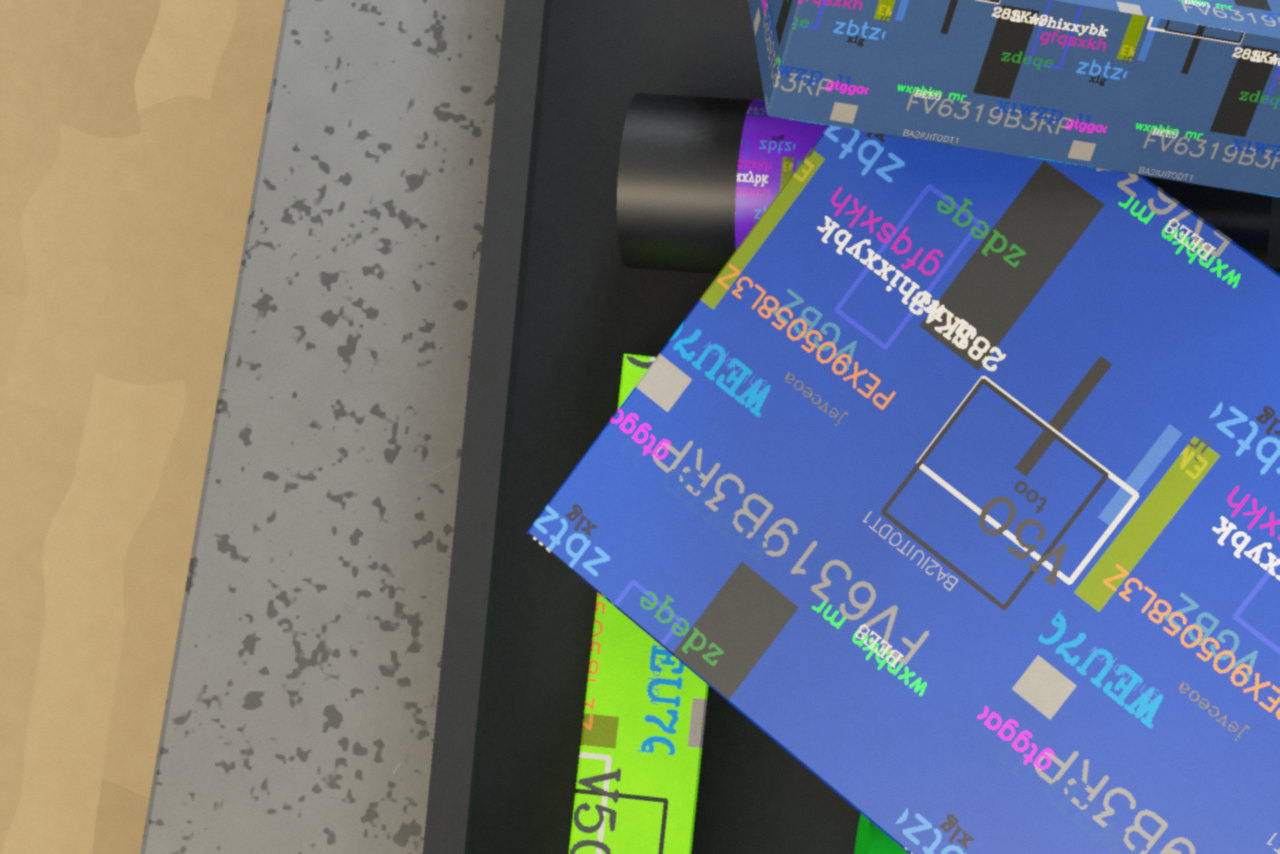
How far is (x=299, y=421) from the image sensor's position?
3.438 ft

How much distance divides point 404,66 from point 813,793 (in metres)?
0.298

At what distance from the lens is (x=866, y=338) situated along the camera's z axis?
0.921m

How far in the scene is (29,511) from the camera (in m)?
1.929

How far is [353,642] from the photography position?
3.396 feet

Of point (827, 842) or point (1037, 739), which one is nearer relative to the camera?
point (1037, 739)

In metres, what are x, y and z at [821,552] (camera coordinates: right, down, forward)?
(0.056, 0.039, 0.919)

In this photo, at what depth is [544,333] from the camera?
3.453 feet

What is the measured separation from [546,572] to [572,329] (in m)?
0.087

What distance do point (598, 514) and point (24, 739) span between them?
1046 mm

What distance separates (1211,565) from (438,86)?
34.8cm

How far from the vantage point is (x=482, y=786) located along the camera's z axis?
1025 millimetres

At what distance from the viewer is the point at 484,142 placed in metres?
1.067

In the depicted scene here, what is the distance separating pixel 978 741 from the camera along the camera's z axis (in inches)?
35.34

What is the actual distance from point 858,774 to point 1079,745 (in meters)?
0.069

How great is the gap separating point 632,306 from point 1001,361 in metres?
0.188

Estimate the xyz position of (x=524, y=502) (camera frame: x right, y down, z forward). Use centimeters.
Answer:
(-4.0, 2.6, 104.2)

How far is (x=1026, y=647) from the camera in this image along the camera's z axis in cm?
89.6

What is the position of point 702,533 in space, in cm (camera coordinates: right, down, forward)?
(2.0, 3.3, 93.2)

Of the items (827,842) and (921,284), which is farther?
(827,842)

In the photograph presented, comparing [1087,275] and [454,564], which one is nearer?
[1087,275]
